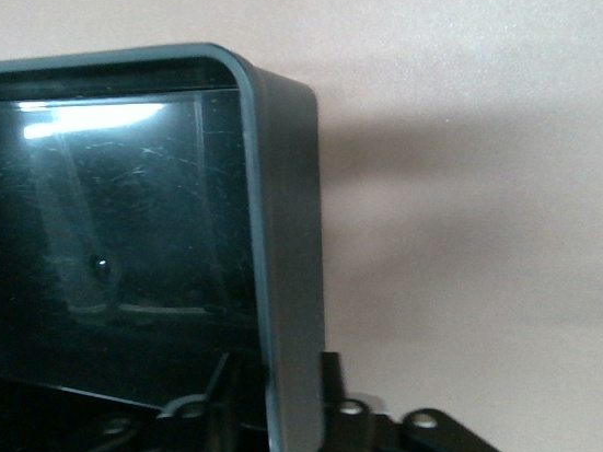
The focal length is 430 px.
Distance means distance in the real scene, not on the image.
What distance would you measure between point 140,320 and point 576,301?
24.2 cm

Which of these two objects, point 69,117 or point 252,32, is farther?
point 69,117

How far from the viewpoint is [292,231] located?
0.15 m

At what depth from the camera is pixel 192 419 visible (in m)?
0.11

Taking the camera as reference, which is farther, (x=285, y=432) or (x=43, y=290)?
(x=43, y=290)

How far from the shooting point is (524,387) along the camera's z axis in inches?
8.70

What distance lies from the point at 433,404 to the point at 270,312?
15.9 centimetres

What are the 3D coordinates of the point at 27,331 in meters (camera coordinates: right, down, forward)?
(-0.189, 0.073, 0.295)

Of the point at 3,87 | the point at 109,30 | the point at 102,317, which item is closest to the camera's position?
the point at 3,87

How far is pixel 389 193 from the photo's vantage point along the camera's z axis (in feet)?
0.69

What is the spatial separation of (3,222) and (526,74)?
0.31 meters

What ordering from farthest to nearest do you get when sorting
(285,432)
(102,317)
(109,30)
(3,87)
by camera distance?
(102,317) → (109,30) → (3,87) → (285,432)

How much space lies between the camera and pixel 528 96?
0.586 feet

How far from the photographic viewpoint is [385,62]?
0.630ft

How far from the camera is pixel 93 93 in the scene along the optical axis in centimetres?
21.8

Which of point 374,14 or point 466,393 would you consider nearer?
point 374,14

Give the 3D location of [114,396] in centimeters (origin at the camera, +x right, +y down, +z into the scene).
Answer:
(-12.5, 11.4, 28.5)

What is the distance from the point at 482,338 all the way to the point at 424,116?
119 millimetres

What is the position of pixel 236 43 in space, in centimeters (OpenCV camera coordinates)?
(-3.2, -9.1, 21.1)

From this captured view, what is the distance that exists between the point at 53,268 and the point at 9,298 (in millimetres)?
48

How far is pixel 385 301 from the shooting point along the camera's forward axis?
23.0cm

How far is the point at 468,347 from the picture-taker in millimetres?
223

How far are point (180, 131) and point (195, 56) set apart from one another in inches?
4.21
